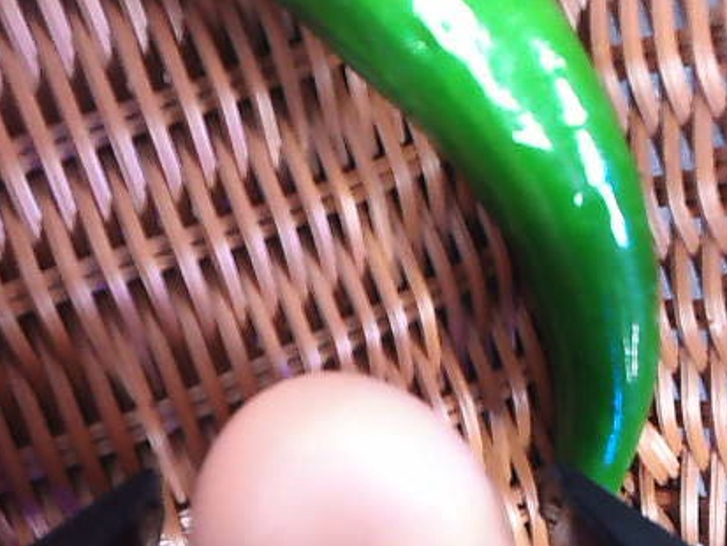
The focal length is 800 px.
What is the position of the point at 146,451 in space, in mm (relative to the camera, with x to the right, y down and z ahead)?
(-35, 29, 128)

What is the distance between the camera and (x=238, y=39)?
0.121 meters

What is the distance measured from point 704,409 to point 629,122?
54mm

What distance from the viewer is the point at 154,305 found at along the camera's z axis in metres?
0.124

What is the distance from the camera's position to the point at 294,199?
127 millimetres

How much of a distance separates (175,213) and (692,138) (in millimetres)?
78

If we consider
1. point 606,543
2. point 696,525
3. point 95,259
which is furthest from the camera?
point 696,525

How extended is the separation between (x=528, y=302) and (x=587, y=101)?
4.1 cm

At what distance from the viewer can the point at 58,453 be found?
0.124 metres

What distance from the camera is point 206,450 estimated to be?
0.129m

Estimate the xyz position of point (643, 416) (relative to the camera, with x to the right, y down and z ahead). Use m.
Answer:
(0.045, 0.023, 0.129)

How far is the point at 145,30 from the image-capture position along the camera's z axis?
11.8 centimetres

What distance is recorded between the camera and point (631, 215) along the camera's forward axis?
4.44 inches

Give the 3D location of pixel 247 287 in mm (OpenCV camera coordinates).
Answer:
(-19, 2, 128)

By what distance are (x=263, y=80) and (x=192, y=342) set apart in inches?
1.66

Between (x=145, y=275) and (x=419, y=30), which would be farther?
(x=145, y=275)

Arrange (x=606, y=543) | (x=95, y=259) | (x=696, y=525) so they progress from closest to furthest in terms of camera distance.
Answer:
1. (x=606, y=543)
2. (x=95, y=259)
3. (x=696, y=525)

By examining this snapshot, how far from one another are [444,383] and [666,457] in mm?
45

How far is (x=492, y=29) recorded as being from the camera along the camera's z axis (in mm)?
99

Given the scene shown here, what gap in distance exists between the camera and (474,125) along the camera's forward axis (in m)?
0.105

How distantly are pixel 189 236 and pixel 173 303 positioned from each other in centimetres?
1.1

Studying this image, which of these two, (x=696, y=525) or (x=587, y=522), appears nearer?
(x=587, y=522)

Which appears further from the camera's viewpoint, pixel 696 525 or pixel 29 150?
pixel 696 525
